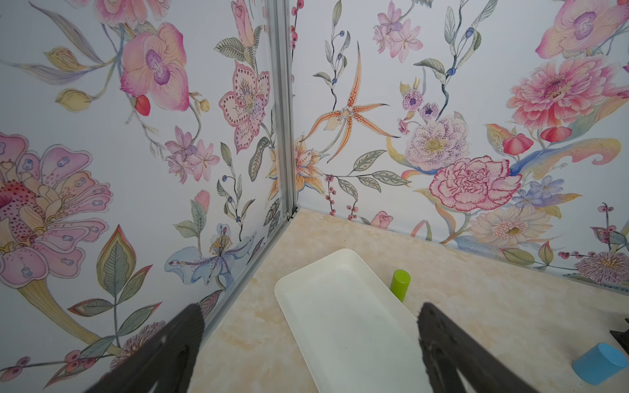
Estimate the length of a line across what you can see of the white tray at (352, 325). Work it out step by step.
Actual size ≈ 18.6 cm
Edge pixels: (304, 358), (408, 310)
Size in the image = √((408 - 304)² + (358 - 310)²) = 115 px
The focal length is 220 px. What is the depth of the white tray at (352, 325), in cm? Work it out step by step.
Depth = focal length × actual size / size in the image = 220 × 18.6 / 115 = 35.6 cm
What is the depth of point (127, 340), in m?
0.31
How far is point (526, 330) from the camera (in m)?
0.39
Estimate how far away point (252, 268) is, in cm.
54.7
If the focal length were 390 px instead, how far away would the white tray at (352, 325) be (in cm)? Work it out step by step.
Depth = focal length × actual size / size in the image = 390 × 18.6 / 115 = 63.1 cm
